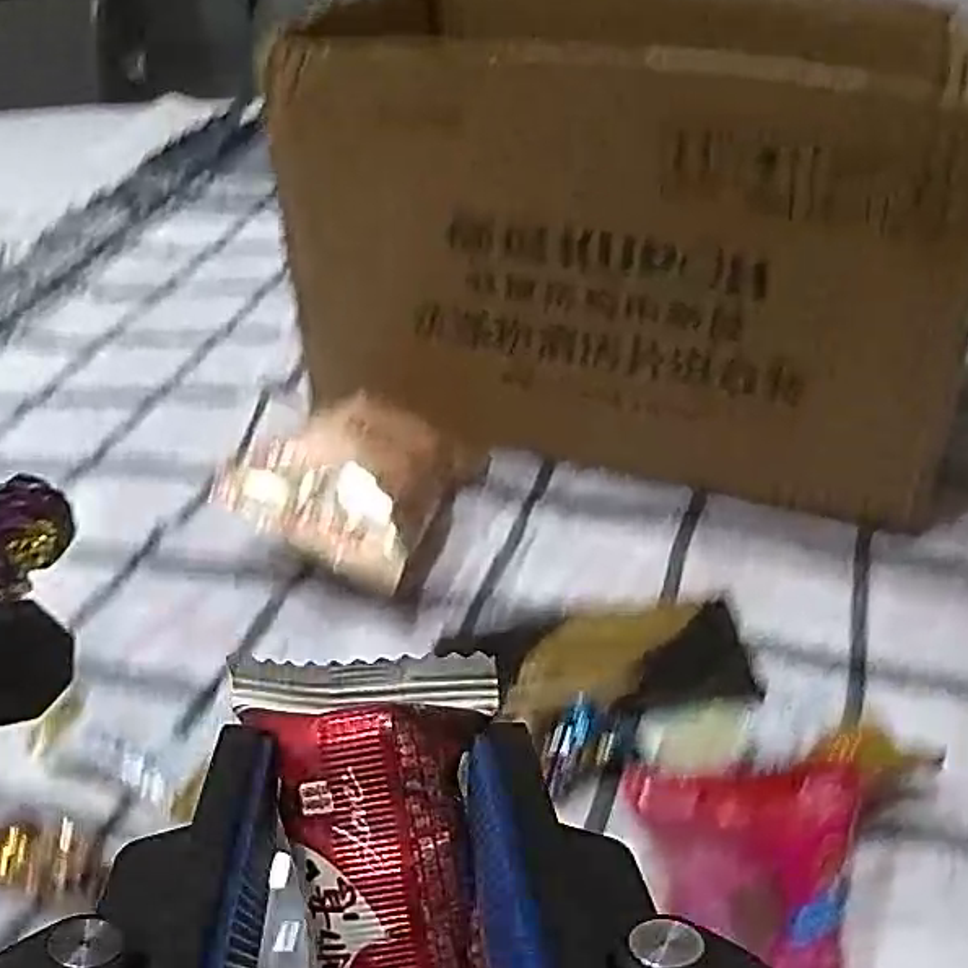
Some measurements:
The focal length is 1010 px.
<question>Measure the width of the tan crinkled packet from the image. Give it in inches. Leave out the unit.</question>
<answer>2.4</answer>
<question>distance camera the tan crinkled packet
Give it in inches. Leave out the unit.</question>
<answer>12.1</answer>
